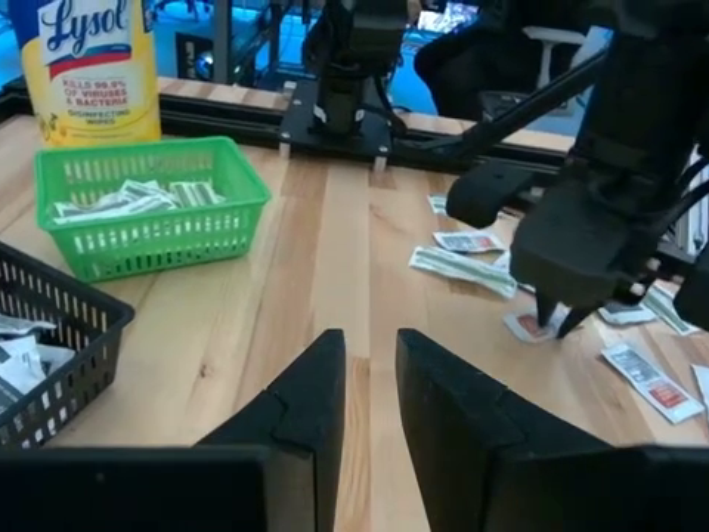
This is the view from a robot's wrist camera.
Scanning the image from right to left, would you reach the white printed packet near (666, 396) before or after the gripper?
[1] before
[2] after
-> 1
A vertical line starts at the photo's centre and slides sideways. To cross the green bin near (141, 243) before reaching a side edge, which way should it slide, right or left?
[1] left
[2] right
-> 1
